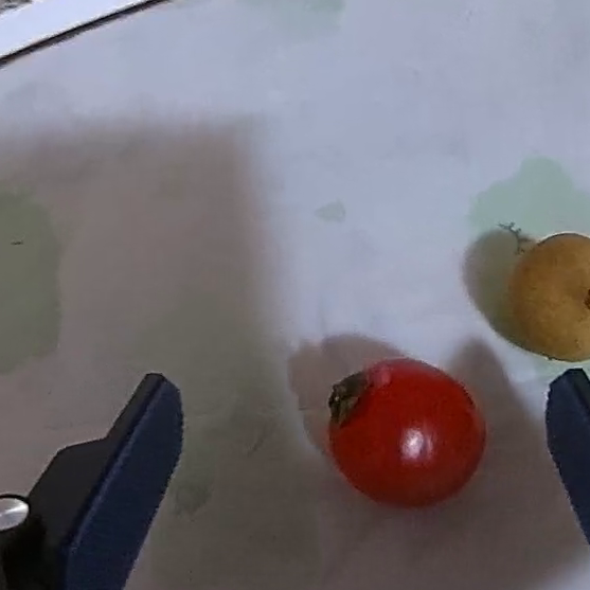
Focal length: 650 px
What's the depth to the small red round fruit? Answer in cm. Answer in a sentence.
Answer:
It's roughly 11.0 cm from the lens.
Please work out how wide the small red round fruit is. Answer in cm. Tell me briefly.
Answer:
Approximately 2.7 cm.
